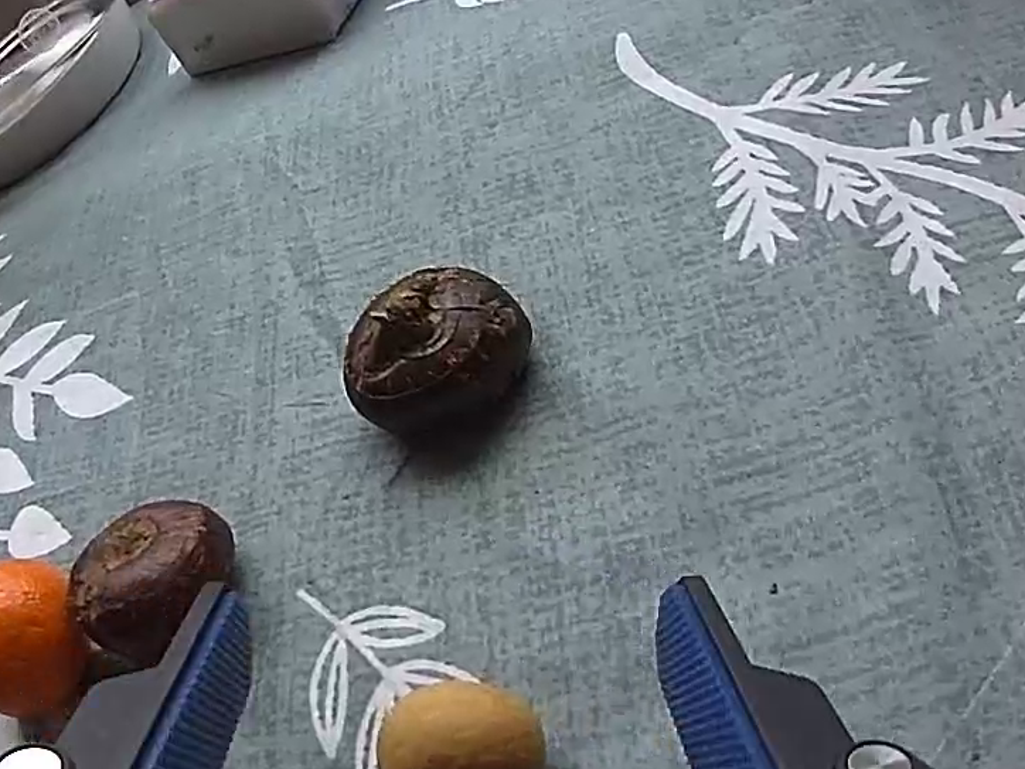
Real-world size, the dark brown fruit seen at (x=442, y=343) vs the small yellow-brown fruit seen at (x=465, y=752): the larger one is the dark brown fruit.
The large orange seen at (x=17, y=656), compared to the dark brown fruit seen at (x=442, y=343), appears on the left side in the image.
Along the image's vertical axis, the dark brown fruit seen at (x=442, y=343) is displaced from the small yellow-brown fruit seen at (x=465, y=752) in this direction: up.
